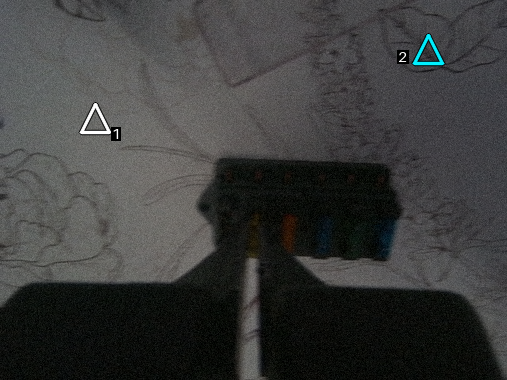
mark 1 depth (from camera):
17cm
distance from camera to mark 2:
15cm
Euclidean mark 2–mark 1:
17cm
